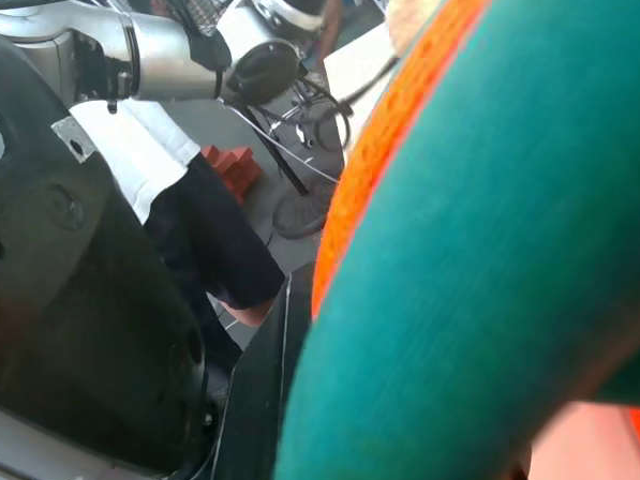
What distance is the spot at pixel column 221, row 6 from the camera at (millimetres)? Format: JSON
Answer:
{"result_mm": 333}
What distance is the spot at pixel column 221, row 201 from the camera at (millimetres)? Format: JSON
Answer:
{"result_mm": 834}
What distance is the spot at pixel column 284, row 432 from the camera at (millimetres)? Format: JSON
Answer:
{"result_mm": 61}
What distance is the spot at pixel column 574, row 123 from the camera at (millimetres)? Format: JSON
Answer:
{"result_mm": 47}
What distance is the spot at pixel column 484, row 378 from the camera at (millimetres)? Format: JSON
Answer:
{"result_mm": 51}
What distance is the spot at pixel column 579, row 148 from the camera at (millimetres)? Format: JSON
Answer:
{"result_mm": 47}
